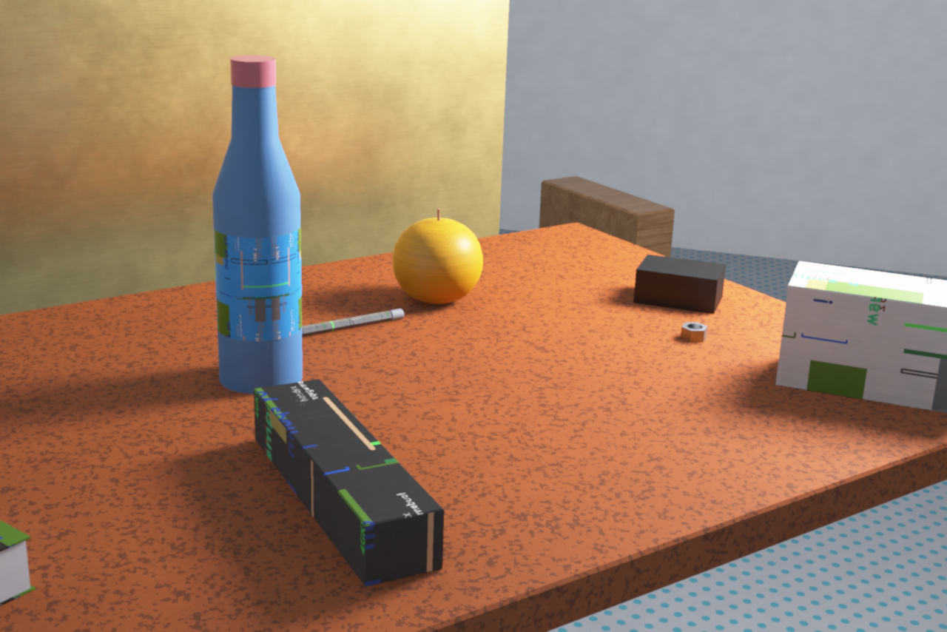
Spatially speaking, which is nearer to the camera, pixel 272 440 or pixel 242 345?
pixel 272 440

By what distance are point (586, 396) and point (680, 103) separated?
9.586ft

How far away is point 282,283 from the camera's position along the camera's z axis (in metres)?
0.870

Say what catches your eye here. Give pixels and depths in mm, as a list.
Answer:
- bottle (257, 240): 852 mm
- pencil (351, 323): 1016 mm

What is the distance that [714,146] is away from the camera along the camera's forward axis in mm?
3711

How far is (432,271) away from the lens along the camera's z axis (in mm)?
1043

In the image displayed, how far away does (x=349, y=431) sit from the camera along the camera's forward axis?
75.0 centimetres

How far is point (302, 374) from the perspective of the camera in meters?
0.925

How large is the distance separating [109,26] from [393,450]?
1.873 feet

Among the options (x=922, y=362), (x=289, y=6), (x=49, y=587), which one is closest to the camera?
(x=49, y=587)

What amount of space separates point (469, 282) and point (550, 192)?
1.771 m

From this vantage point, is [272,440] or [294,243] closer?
[272,440]

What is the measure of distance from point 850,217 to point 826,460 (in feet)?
9.872

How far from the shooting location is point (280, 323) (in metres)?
0.878

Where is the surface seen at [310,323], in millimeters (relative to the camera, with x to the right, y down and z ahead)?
(-134, 6, 1029)

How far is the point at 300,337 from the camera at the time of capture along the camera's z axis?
902mm

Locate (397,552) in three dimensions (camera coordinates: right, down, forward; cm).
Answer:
(-4.0, 12.4, 66.0)

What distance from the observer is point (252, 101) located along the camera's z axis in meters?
0.834
